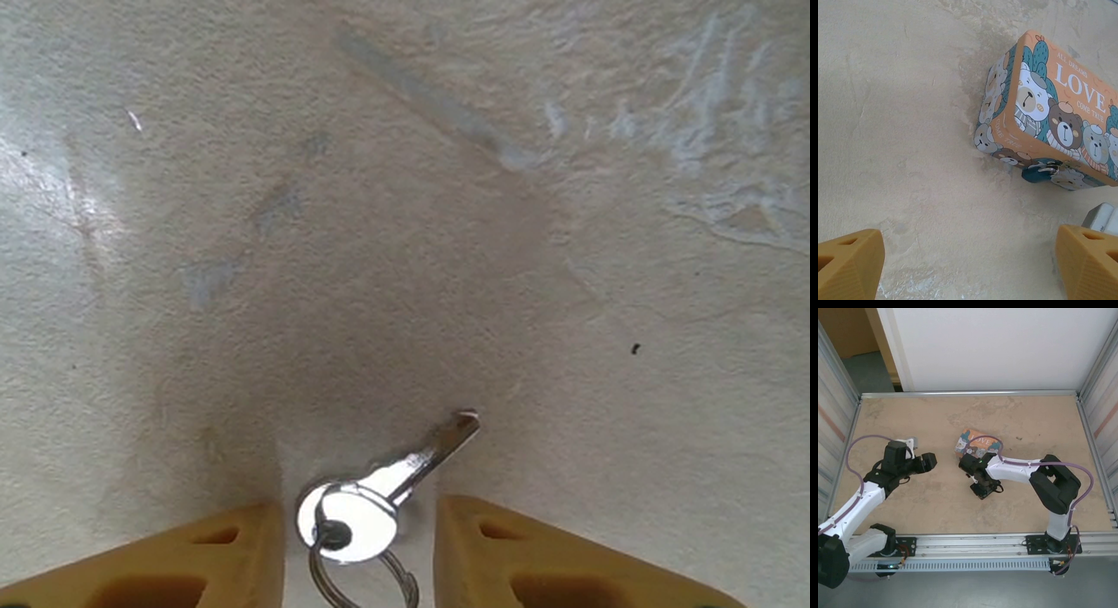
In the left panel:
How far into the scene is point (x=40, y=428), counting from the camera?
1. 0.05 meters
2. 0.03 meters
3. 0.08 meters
3
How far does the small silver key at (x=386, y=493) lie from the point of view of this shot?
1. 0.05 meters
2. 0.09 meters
2
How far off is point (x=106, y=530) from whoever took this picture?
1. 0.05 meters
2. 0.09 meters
2
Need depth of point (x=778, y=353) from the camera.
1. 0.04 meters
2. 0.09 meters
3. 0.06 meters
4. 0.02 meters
2
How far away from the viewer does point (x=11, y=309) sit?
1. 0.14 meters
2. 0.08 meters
2
